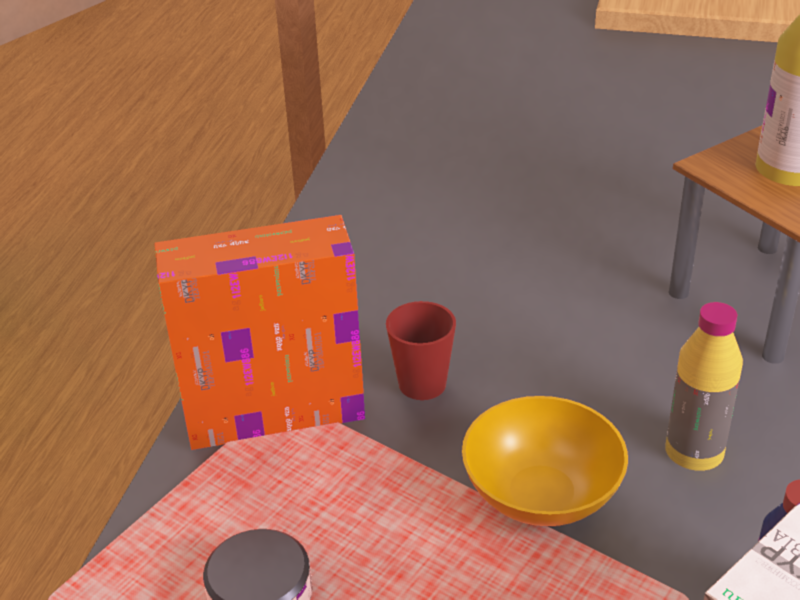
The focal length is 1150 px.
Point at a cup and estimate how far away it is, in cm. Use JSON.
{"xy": [421, 359], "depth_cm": 107.9}
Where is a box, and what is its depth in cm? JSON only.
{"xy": [263, 329], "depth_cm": 101.0}
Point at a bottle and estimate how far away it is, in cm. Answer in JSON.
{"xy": [705, 390], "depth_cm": 97.9}
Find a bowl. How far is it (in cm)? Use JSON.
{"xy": [544, 459], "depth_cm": 104.2}
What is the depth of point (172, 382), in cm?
218.6
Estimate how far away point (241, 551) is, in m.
0.930
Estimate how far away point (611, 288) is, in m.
1.253
